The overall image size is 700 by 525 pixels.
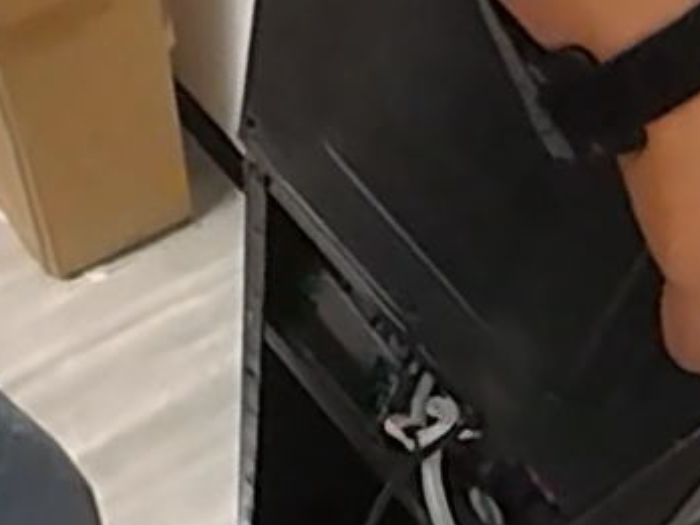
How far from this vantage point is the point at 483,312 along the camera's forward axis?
0.593 metres

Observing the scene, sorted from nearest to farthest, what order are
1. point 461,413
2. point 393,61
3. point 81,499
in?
point 393,61 < point 461,413 < point 81,499

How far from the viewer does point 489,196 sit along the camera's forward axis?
1.887 ft

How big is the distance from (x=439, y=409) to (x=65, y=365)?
0.868 meters

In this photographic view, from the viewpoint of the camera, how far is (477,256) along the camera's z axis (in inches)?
23.11

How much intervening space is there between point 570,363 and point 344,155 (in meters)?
0.159

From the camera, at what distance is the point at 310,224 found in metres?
0.703

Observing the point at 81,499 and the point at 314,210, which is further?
the point at 81,499

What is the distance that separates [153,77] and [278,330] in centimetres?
56.8

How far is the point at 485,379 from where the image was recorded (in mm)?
613

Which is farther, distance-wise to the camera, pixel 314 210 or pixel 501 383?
pixel 314 210

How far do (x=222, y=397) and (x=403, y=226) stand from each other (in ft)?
2.839

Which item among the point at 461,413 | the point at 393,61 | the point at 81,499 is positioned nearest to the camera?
the point at 393,61

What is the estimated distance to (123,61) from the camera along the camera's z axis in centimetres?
129.7

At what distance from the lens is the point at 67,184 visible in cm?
136.6

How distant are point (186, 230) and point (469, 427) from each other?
963 millimetres

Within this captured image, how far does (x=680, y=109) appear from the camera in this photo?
33.8cm

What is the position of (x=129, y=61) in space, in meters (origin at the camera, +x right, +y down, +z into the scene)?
(-0.231, -0.209, 1.301)

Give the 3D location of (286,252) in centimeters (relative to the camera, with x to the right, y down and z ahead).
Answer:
(-4.3, -0.6, 82.5)

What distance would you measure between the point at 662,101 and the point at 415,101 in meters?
0.254

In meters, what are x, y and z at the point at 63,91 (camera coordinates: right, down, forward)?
(-0.297, -0.177, 1.282)

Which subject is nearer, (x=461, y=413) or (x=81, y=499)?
(x=461, y=413)

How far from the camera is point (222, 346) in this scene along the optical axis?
1.483 m
